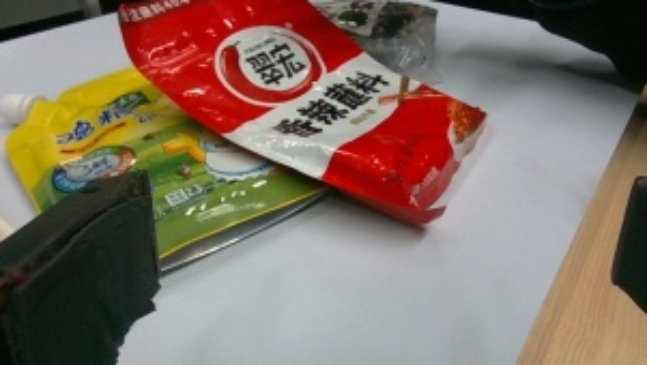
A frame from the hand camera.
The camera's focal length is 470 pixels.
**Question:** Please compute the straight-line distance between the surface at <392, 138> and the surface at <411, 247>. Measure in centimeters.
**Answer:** 6.6 centimeters

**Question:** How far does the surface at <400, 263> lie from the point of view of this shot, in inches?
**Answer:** 8.8 inches

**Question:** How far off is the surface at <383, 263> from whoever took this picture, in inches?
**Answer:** 8.8 inches

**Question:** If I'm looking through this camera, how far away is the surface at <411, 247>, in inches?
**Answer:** 9.2 inches

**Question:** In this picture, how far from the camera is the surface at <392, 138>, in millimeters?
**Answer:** 265 millimeters

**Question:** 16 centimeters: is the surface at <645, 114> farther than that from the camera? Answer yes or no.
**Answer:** yes

